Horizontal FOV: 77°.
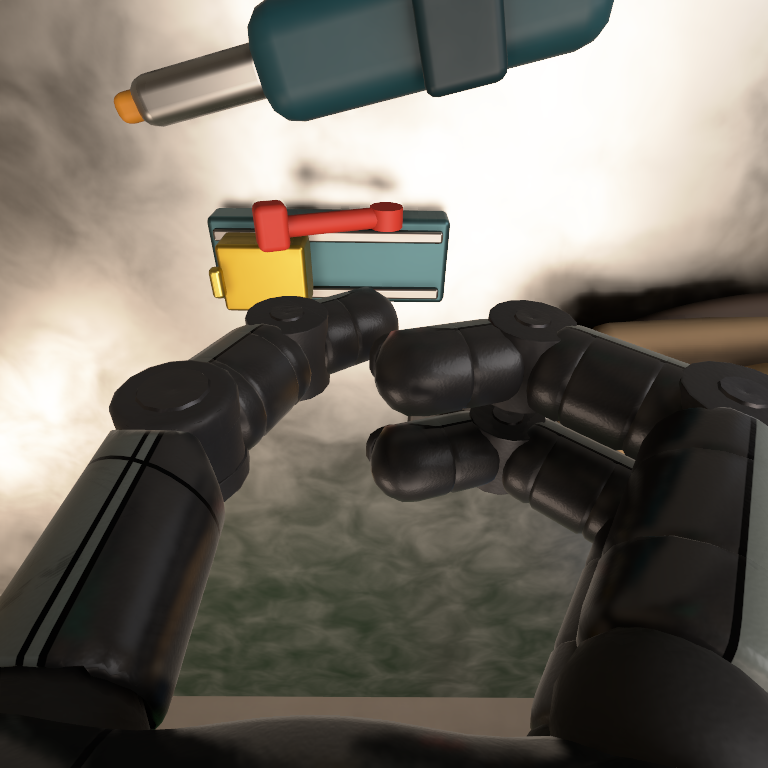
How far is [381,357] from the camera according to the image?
3.33 inches

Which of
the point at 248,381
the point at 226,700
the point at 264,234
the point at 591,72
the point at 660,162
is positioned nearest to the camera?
the point at 248,381

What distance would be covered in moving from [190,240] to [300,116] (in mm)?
136

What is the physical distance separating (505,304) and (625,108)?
28.7 centimetres

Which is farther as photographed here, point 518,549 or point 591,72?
point 518,549

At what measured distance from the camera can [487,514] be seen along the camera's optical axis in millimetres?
525

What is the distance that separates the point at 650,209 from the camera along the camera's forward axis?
33.5cm

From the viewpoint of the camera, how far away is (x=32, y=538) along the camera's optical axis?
54.9cm

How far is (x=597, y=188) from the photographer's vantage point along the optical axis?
1.072ft

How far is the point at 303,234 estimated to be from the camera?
0.28 m

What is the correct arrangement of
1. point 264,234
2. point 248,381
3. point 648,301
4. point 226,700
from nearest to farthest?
1. point 248,381
2. point 264,234
3. point 648,301
4. point 226,700

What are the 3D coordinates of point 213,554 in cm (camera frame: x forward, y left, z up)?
(7.1, 2.5, -2.5)

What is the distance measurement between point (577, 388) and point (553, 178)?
29.1cm

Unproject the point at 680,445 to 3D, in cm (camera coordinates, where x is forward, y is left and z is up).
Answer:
(6.4, -3.9, -0.8)

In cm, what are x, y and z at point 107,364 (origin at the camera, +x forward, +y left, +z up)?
(41.0, 23.4, 1.7)

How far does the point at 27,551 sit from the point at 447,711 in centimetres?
131.6

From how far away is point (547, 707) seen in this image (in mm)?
62

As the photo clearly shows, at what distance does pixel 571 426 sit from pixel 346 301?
2.29 inches

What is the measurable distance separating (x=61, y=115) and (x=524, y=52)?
0.908ft

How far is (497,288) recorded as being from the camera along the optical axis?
37.0cm

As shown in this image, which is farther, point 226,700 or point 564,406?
point 226,700

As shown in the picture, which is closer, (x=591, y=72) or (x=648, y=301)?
(x=591, y=72)

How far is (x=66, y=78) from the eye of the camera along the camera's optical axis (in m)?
0.29
